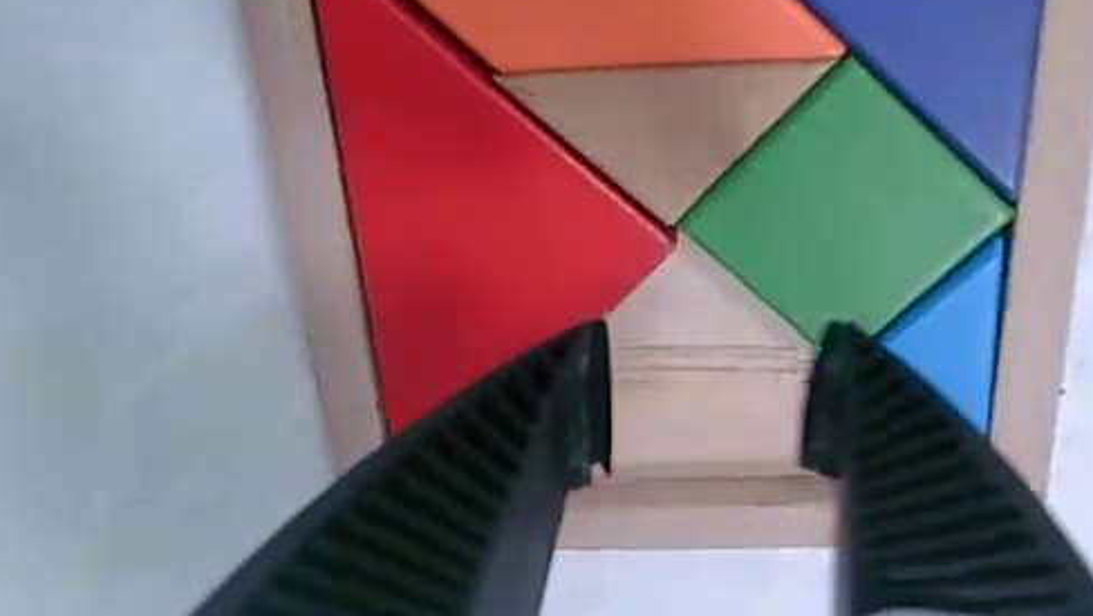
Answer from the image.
Operator: In the robot's view, is the green square narrower than 6 cm?
Robot: Yes.
Operator: Which direction in the image, down or up, should the green square be moved toward the light blue triangle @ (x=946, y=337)?
Robot: Down.
